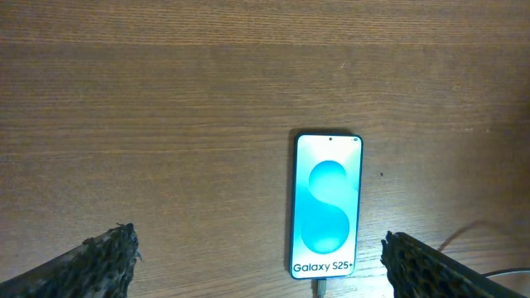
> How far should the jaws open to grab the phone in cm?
Approximately 7.4 cm.
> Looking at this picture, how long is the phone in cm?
Approximately 15.5 cm.
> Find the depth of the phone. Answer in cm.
Approximately 28.7 cm.
